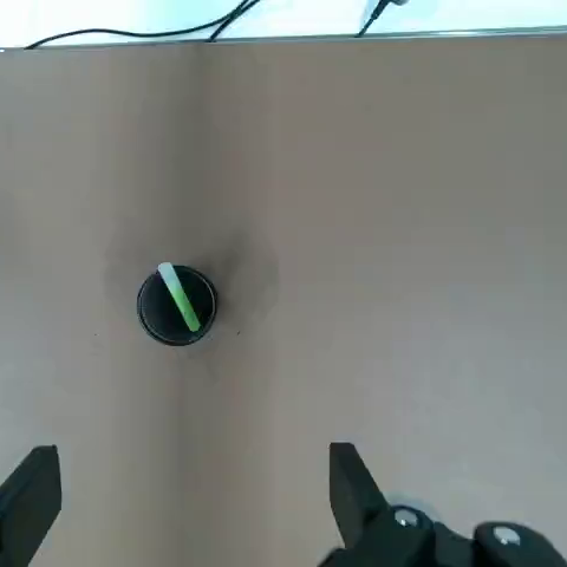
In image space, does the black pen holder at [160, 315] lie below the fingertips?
no
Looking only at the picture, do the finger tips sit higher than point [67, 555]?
yes
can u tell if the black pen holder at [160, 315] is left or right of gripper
left
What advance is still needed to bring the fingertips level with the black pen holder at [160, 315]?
about 36.3 centimeters
